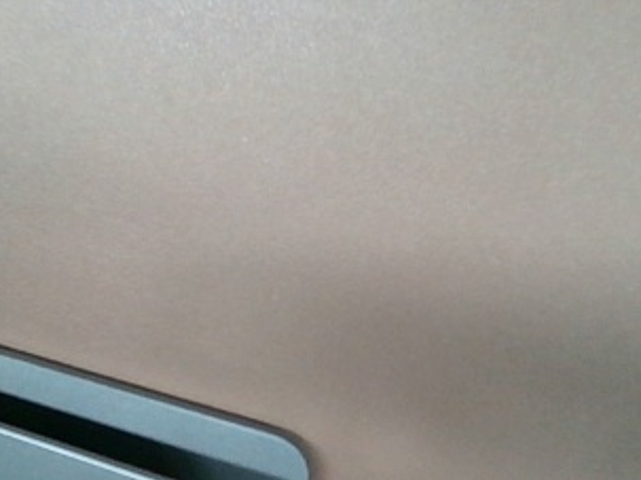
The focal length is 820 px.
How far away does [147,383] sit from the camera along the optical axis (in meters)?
0.197

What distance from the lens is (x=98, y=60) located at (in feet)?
0.625

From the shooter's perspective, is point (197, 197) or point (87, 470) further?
point (197, 197)

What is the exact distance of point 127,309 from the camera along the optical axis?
0.196m

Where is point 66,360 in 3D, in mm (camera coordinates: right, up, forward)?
(-64, -30, 198)

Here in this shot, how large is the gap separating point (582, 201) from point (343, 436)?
2.93 inches

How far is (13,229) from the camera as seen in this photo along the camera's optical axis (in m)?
0.196

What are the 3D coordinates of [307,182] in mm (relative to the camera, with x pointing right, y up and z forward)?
(-3, 13, 189)

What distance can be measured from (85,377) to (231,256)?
0.047 meters

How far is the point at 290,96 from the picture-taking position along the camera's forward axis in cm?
18.7

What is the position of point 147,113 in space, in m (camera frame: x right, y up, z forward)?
(-0.040, 0.029, 0.191)

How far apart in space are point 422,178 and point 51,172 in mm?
87

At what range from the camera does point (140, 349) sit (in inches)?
7.74

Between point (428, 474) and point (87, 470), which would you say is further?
point (428, 474)

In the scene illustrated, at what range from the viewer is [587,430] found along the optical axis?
188 mm

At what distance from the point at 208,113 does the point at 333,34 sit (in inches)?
1.27

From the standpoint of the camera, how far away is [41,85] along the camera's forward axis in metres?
0.192

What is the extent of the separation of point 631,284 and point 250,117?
0.297 ft

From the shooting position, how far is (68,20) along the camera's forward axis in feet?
0.624

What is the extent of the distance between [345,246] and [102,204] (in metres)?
0.059

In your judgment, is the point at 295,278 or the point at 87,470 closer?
the point at 87,470
